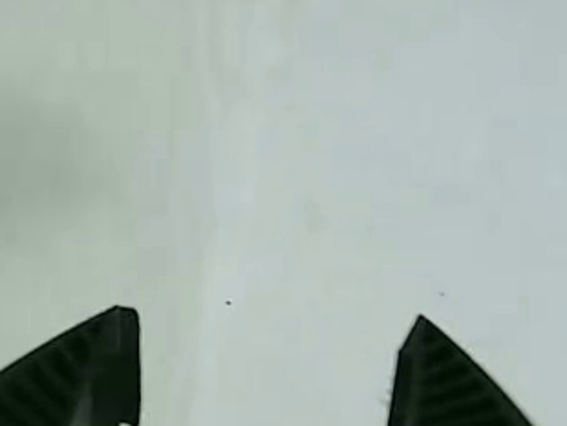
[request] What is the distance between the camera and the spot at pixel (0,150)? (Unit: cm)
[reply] 17.5 centimetres
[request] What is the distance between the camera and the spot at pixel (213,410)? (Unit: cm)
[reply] 19.2 centimetres
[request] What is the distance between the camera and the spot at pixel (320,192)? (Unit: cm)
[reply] 20.1 centimetres
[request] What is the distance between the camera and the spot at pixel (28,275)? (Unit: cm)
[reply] 17.7 centimetres
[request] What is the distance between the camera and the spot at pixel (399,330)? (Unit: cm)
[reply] 20.9 centimetres
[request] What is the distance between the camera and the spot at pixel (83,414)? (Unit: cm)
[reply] 10.9 centimetres
